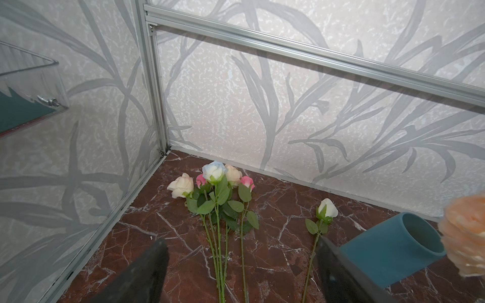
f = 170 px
Suppose the image is mirrored so that its left and right trade places. Is the teal cylinder vase then on the left or right side?
left
Placing a thin print of this photo face up on a lightbox and looking down, which side would the teal cylinder vase appear on: right or left?
right
